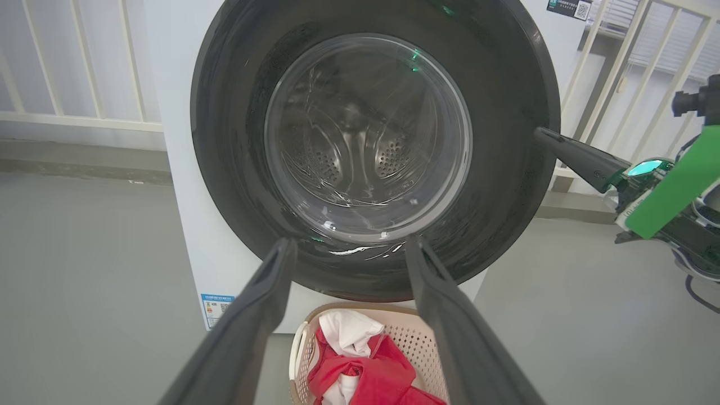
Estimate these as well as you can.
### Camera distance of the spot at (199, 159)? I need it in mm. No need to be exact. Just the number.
412

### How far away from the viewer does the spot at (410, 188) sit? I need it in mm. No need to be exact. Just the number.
510

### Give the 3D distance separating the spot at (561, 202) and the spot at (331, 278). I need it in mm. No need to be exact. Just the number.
1582

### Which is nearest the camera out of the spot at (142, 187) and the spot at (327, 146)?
spot at (327, 146)

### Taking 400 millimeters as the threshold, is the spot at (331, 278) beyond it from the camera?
yes

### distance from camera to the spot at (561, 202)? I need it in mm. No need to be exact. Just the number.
1531

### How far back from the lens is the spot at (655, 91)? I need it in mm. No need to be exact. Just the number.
1351

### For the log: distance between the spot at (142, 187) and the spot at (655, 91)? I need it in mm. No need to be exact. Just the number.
2635

